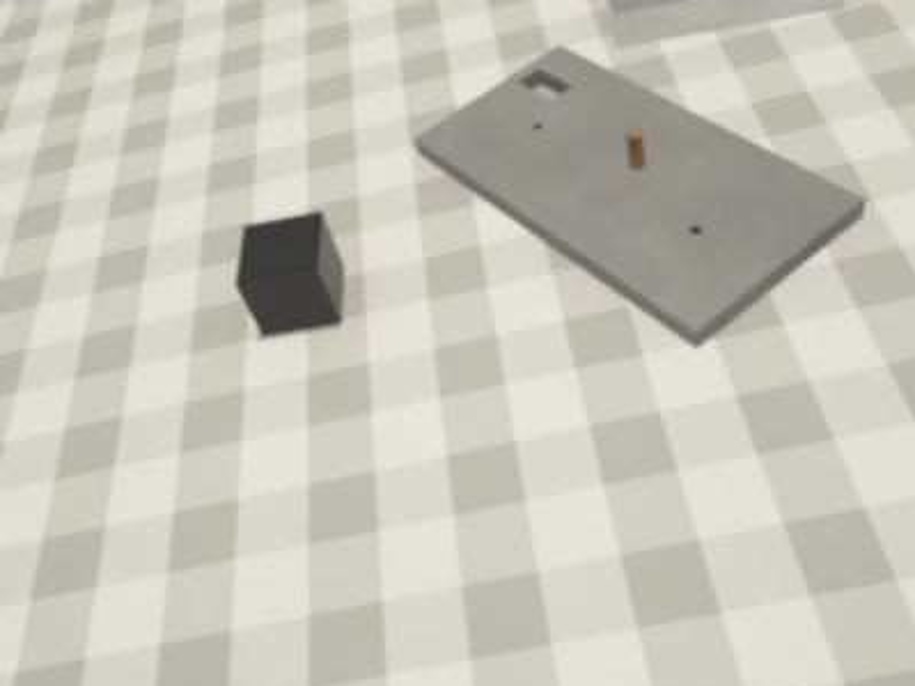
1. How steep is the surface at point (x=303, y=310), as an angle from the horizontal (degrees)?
90
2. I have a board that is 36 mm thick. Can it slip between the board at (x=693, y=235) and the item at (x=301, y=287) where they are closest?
Yes
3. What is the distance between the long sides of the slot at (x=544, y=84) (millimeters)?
13
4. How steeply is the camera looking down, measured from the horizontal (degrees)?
48
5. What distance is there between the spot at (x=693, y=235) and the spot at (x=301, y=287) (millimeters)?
153
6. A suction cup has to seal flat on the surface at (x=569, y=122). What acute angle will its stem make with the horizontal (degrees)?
90
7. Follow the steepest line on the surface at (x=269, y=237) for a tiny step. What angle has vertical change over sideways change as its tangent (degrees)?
0
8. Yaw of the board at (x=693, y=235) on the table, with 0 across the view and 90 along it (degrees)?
52
